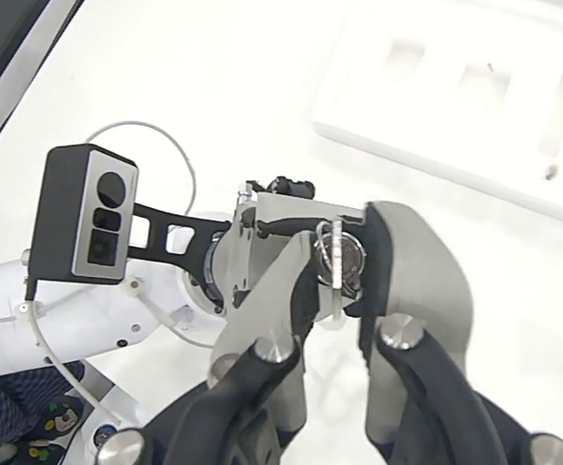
<question>Not the pixel distance, the real one: how far is the spot at pixel (473, 113) from the key at (336, 268)?
a: 0.37m
b: 1.40m
c: 0.72m</question>
<answer>a</answer>
<question>Not the pixel distance, the real one: how far is the spot at pixel (391, 15) from the spot at pixel (502, 365)?
a: 0.40m
b: 0.28m
c: 0.20m
d: 0.14m</question>
<answer>a</answer>
<question>Not the pixel distance, the real one: how far is the spot at pixel (24, 80) from the spot at pixel (115, 50)?
a: 1.04m
b: 0.72m
c: 1.50m</question>
<answer>a</answer>
<question>Not the pixel distance, the real one: how far is the spot at pixel (130, 359) from the spot at pixel (475, 66)?
a: 0.18m
b: 0.51m
c: 0.36m
d: 0.25m</question>
<answer>b</answer>
<question>Less than 0.078m between the lens and the key at (336, 268)?
a: No
b: Yes</question>
<answer>a</answer>
<question>Tell me the distance from the viewpoint to the spot at pixel (475, 66).
a: 0.41m
b: 0.20m
c: 0.84m</question>
<answer>a</answer>
